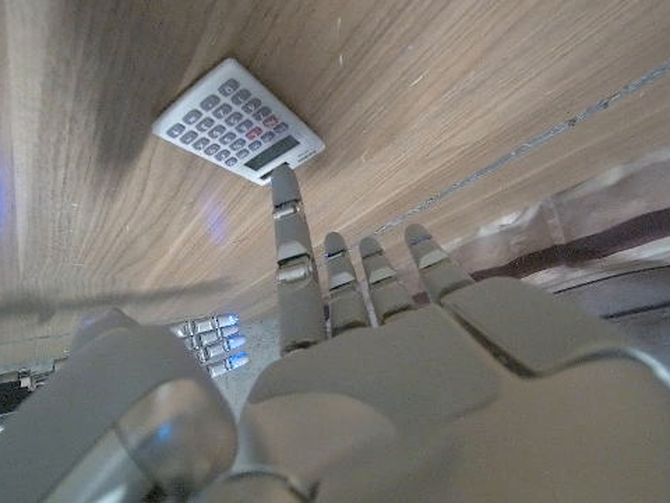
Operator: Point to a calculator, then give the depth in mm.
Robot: (242, 120), 160 millimeters
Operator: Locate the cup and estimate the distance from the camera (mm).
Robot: No cup visible.
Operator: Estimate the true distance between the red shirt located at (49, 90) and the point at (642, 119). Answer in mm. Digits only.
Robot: Not in this picture.
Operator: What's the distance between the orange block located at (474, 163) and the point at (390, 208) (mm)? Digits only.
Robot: Not visible.
